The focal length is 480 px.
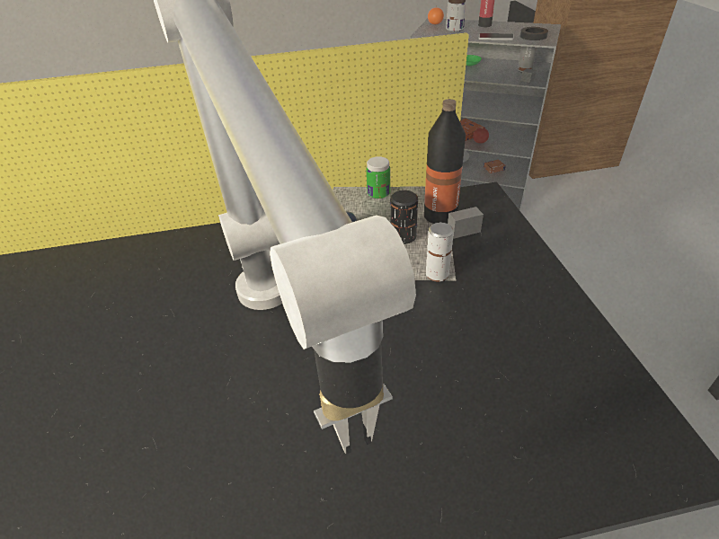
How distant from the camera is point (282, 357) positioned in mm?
951

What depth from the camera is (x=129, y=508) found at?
74.3cm

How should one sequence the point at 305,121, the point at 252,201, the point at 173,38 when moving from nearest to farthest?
1. the point at 173,38
2. the point at 252,201
3. the point at 305,121

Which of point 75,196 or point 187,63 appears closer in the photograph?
point 187,63

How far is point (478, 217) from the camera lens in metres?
1.188

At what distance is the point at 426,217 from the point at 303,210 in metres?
0.858

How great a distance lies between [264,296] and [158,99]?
30.40 inches

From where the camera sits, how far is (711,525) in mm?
1350

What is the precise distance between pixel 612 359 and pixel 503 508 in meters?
0.377

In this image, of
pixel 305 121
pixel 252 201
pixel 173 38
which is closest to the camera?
pixel 173 38

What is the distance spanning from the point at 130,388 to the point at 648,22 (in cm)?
266.5

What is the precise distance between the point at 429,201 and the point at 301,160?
30.56 inches

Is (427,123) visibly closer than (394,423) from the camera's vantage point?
No

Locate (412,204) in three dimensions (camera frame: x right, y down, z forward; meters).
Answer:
(0.125, -0.153, 1.123)

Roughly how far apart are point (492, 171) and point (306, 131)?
126.4 centimetres

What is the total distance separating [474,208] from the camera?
1.205 meters

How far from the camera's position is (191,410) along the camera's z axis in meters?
0.868

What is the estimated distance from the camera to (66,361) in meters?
0.967

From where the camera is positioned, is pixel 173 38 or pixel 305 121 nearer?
pixel 173 38

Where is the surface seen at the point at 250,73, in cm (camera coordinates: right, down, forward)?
(-13.3, -24.0, 58.5)

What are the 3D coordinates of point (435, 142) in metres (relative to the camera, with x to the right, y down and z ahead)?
(0.176, -0.295, 1.112)

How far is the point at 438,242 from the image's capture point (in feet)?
3.325

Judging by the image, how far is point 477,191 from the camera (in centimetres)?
136.6
